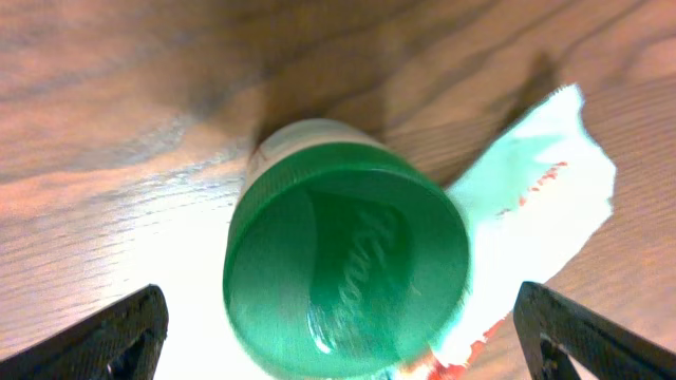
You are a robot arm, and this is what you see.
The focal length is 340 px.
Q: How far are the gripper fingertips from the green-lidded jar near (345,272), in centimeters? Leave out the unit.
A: 1.7
